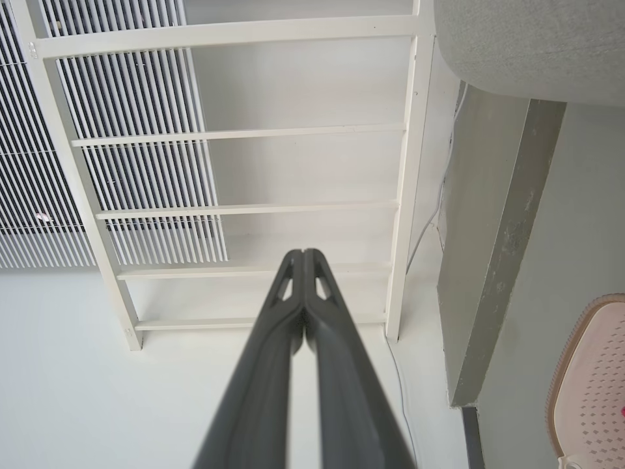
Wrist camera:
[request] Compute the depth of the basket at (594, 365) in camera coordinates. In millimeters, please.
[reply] approx. 434 mm
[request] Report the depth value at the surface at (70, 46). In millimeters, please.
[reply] approx. 646 mm
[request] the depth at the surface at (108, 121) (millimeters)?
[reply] approx. 762 mm
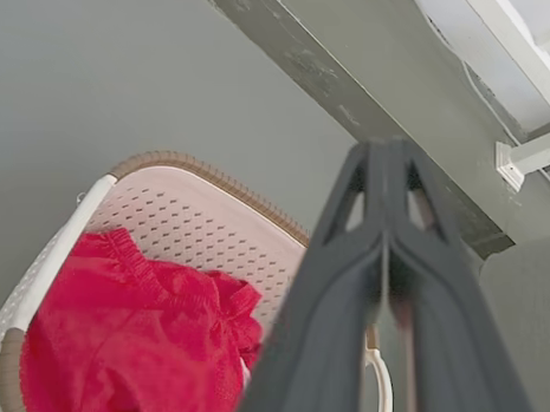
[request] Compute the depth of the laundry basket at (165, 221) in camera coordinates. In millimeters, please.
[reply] approx. 514 mm
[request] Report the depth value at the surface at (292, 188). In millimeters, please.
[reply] approx. 715 mm
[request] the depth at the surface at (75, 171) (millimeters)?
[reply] approx. 541 mm
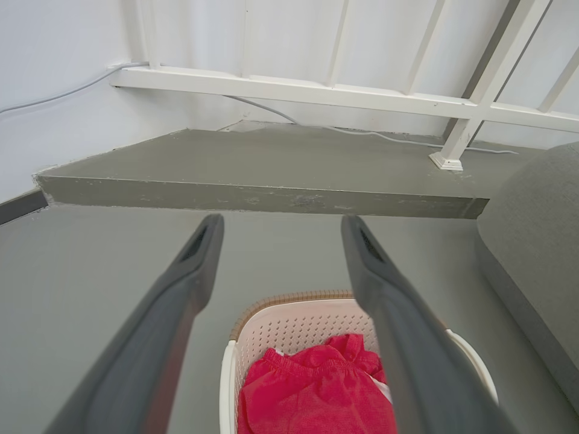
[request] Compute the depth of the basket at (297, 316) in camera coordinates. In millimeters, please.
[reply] approx. 384 mm
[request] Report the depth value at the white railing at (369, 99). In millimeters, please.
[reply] approx. 672 mm
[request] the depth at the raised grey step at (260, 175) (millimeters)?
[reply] approx. 672 mm
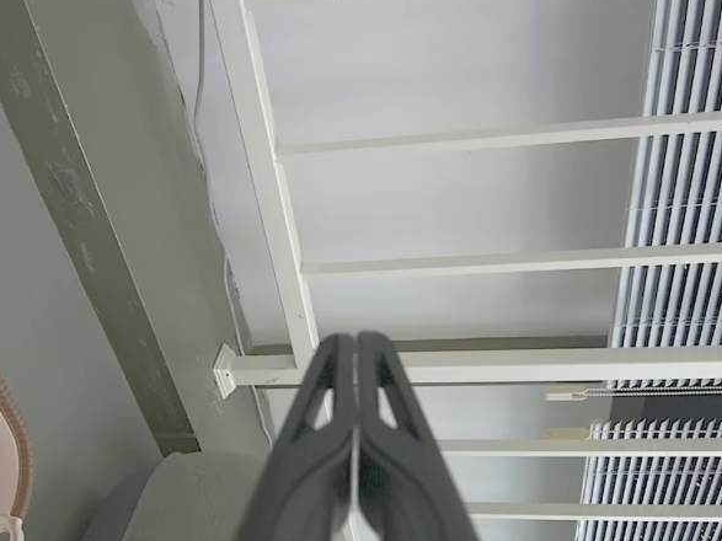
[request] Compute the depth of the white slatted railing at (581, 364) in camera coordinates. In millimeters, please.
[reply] approx. 953 mm
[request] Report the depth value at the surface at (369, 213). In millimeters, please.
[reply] approx. 1096 mm
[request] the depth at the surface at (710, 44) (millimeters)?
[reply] approx. 774 mm
